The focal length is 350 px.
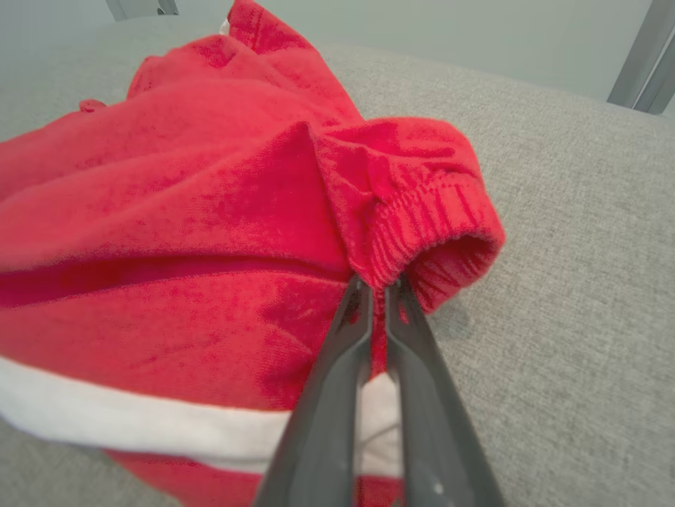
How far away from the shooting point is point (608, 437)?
9.1 centimetres

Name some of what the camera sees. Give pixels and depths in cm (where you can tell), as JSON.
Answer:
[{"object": "grey post", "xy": [668, 53], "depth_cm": 38.4}, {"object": "gathered elastic cuff", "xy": [429, 225]}]

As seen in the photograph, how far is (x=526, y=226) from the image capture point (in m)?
0.14

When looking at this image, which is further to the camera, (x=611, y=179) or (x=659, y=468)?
(x=611, y=179)

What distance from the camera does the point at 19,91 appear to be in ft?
0.95

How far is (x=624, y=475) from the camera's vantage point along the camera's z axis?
85 mm

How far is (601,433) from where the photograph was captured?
9.2cm

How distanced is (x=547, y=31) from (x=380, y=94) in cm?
38.7

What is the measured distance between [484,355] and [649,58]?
536mm

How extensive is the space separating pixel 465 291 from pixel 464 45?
0.54m

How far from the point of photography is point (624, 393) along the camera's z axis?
97 millimetres

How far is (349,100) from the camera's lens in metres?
0.20

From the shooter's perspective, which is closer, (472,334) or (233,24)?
(472,334)

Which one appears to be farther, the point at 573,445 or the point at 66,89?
the point at 66,89

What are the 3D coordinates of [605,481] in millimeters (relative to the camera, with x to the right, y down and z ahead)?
(72, 61, 85)

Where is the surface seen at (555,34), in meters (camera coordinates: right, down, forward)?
(0.296, -0.297, 0.438)

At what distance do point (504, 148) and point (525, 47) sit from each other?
414 mm

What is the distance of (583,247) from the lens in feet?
0.43
